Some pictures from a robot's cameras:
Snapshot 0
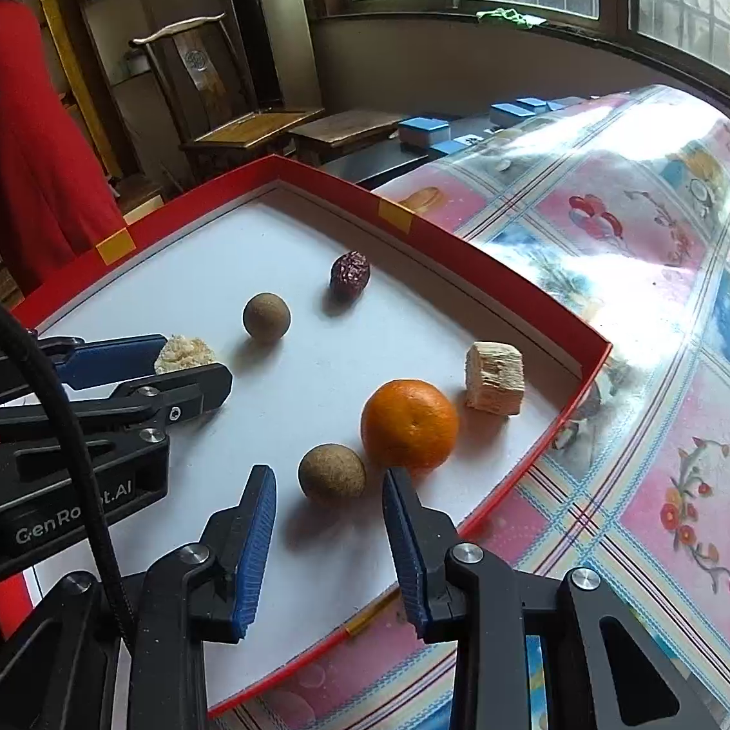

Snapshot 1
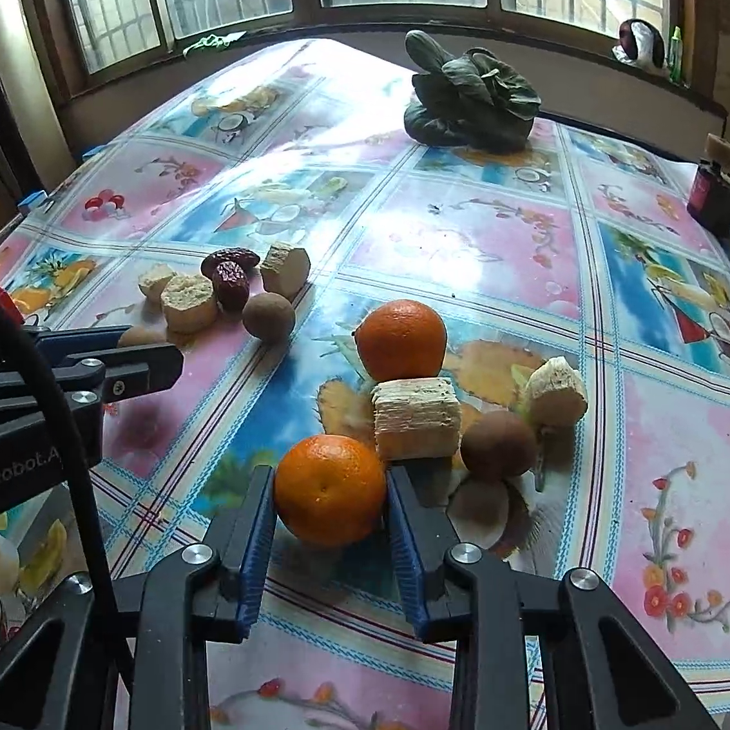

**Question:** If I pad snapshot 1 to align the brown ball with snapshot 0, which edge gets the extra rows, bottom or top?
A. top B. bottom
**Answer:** A

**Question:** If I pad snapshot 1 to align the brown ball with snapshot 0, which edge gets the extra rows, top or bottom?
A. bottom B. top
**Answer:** B

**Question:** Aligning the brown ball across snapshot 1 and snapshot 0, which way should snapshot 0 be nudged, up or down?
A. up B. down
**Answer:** A

